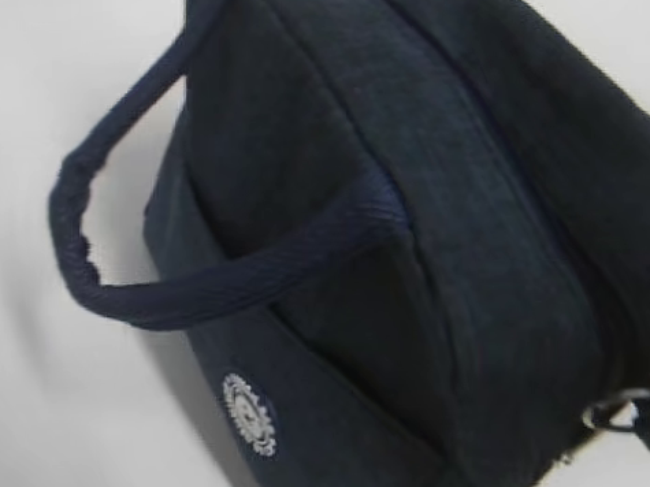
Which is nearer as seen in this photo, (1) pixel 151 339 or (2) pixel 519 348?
(2) pixel 519 348

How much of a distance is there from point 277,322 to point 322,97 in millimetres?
80

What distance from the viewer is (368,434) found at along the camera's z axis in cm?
20.9

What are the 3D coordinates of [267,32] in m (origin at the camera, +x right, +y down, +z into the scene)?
(-0.018, -0.068, 0.213)

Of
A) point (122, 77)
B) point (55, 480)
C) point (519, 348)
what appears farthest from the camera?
point (122, 77)

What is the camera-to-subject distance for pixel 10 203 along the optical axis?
14.53 inches

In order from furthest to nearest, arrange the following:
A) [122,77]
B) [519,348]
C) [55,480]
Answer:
[122,77], [55,480], [519,348]

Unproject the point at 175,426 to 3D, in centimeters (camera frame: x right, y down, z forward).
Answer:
(-7.2, 8.8, 32.9)

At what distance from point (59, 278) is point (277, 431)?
0.544ft

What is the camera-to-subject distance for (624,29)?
0.572 m

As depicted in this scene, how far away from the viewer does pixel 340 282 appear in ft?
0.665

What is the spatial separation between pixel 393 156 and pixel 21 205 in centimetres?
25.9

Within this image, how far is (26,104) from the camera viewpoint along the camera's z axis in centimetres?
40.2

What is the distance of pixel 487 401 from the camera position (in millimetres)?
175

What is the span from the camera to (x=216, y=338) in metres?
0.271

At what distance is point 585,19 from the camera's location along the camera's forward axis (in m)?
0.567

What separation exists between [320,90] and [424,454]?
0.359 feet

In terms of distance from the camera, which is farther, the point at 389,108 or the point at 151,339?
the point at 151,339

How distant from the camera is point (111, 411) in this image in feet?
1.072

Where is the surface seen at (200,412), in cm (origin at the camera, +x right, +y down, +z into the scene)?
(-6.1, 8.3, 33.5)

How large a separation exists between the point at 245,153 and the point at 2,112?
233 millimetres

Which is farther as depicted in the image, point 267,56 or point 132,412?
point 132,412

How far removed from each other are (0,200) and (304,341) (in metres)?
0.229
